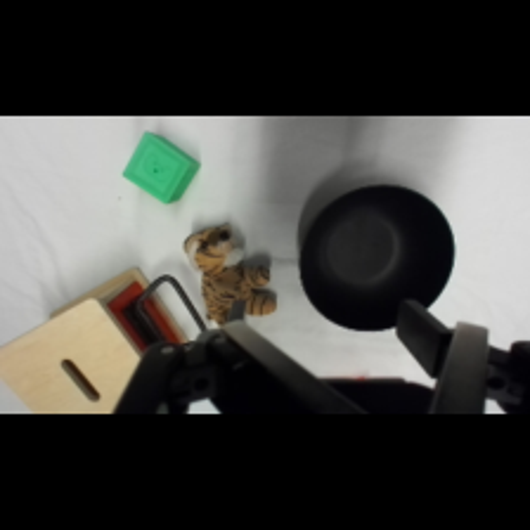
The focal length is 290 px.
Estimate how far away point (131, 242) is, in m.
0.40
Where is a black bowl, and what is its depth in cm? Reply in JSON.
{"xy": [377, 249], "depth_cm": 39.0}
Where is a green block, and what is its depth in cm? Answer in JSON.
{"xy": [157, 166], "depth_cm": 32.1}
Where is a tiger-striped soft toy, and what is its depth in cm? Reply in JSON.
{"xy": [211, 251], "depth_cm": 34.8}
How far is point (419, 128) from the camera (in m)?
0.35
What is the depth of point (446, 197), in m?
0.38
